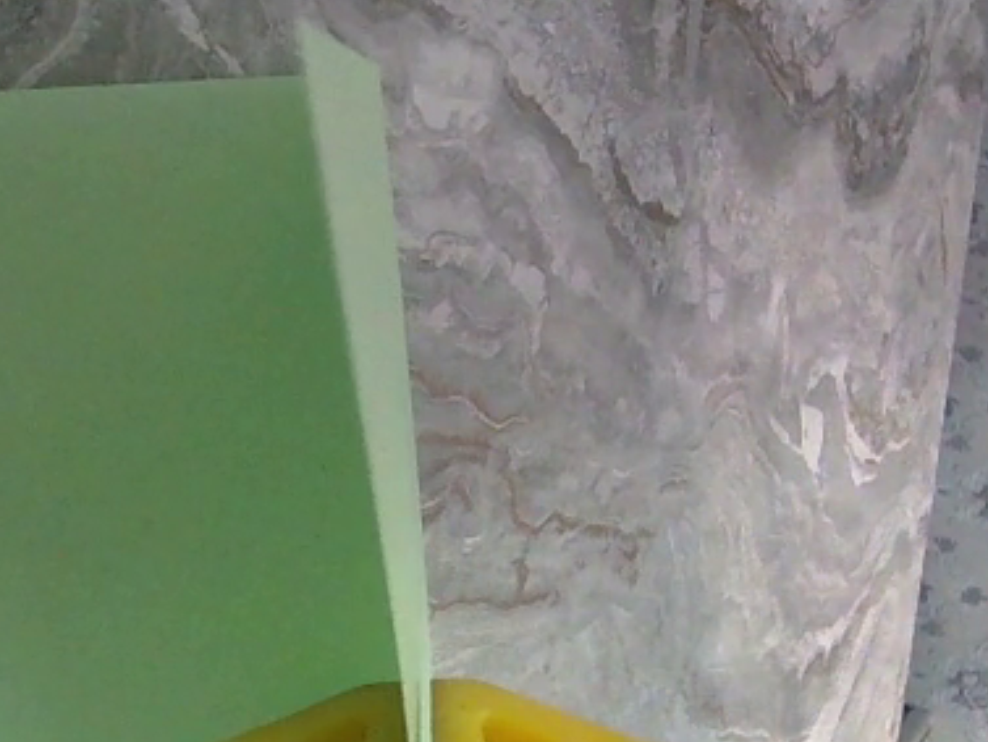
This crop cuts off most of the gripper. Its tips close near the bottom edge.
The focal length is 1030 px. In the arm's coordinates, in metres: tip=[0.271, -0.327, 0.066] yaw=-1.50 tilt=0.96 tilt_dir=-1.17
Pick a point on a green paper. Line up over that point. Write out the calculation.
Green paper: at (30, 428)
Spot straight below the gripper: (133, 622)
Offset right in the image ≈ -0.009 m
Offset up in the image ≈ 0.024 m
Image right, in the arm's axes = (cos(yaw), sin(yaw)) = (cos(-1.50), sin(-1.50)) = (0.071, -0.997)
Image up, in the arm's axes = (-sin(yaw), cos(yaw)) = (0.997, 0.071)
Move = offset right × image right + offset up × image up = -0.009 × (0.071, -0.997) + 0.024 × (0.997, 0.071) = (0.023, 0.011) m
Target = tip + move = (0.271, -0.327) + (0.023, 0.011) = (0.294, -0.316) m
Distance to move = √(0.023² + 0.011²) = 0.025 m
Lined up to begin with (within 0.02 m)? 0.025 ≥ 0.02, so no
